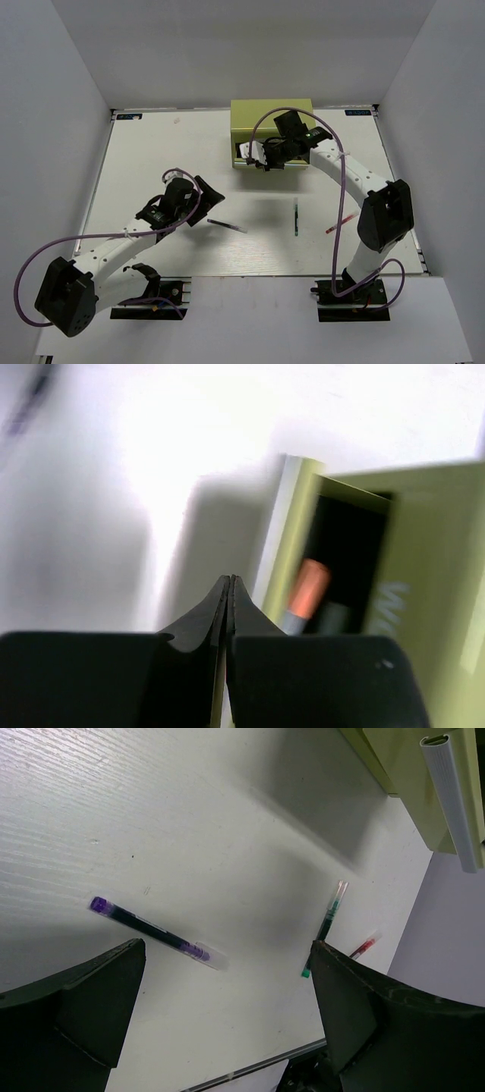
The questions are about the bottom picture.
What is the forward (approach-axis) distance from the jaw tips to the green pen at (324, 928)?
(A) 15.9 cm
(B) 23.6 cm
A
Side offset from my fingertips to the green pen at (324, 928)?
(A) right by 12.4 cm
(B) left by 12.4 cm
A
How far laterally do the gripper fingers have to travel to be aligned with the black pen at (155, 934)?
(A) left by 5.7 cm
(B) right by 5.7 cm
A
Along the approach direction, how far is the black pen at (155, 934) past the fingertips?
(A) 4.9 cm
(B) 2.8 cm
A
